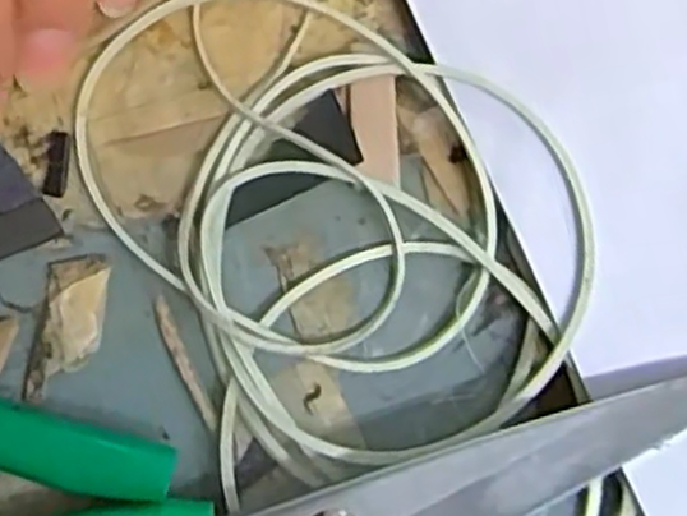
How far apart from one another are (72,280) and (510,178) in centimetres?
7.5

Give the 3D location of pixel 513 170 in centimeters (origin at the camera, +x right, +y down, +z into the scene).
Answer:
(2.8, -1.5, 16.3)

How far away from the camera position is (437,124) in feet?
0.552

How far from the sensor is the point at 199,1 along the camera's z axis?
0.544ft

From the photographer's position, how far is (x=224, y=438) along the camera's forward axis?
15.5 cm

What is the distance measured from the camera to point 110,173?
16.1cm

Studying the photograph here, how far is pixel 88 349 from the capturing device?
15.6 centimetres

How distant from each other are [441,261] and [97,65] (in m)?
0.069

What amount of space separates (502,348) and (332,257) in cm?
3.2

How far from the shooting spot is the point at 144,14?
165mm

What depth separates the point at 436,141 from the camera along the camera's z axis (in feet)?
0.553

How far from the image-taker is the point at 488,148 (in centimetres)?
16.3

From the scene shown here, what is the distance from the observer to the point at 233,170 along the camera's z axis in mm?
162

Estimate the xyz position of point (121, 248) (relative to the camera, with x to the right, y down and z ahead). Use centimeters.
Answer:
(-3.8, -0.2, 15.9)

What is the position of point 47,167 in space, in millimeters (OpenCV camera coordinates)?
(-51, -16, 159)

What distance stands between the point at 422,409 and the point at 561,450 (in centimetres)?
2.3
